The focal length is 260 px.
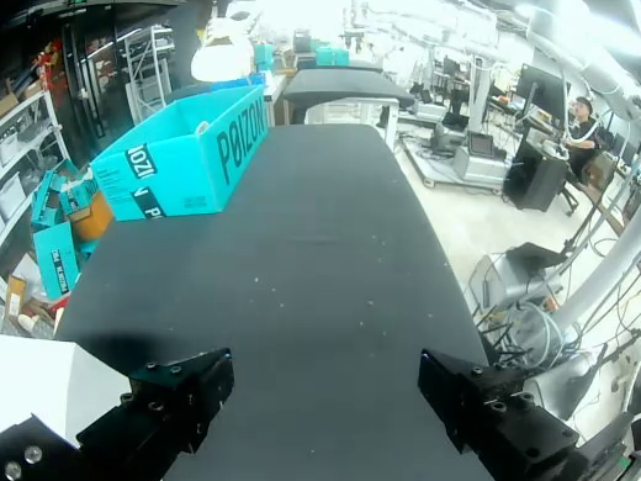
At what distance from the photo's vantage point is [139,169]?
1.205ft

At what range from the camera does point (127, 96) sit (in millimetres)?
2258

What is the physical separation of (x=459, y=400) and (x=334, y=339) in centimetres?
23.5

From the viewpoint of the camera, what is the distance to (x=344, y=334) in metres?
0.29

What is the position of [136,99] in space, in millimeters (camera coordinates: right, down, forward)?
(-2377, -1889, 2391)

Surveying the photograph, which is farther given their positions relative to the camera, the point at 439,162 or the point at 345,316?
the point at 439,162

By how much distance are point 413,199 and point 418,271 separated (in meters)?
0.18

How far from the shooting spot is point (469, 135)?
5.181 feet

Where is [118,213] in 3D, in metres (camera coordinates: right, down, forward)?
(-0.430, -0.065, 0.435)

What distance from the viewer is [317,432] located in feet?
0.69

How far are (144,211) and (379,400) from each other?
51.2cm

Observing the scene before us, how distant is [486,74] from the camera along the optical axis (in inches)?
53.10

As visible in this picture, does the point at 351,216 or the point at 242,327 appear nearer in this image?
the point at 242,327

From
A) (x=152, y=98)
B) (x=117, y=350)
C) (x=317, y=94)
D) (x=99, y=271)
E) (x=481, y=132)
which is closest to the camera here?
(x=117, y=350)

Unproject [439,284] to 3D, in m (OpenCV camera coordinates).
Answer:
(0.170, 0.061, 0.342)

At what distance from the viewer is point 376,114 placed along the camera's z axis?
1.36 meters

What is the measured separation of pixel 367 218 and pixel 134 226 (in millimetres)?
468

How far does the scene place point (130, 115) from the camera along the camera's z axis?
2413 millimetres

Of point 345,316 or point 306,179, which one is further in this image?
point 306,179

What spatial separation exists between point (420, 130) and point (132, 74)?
3.66 meters

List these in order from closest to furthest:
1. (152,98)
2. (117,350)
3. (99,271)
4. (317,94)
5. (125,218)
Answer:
(117,350) < (99,271) < (125,218) < (317,94) < (152,98)

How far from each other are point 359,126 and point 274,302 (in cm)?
67.6

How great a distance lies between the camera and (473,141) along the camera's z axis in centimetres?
156.9
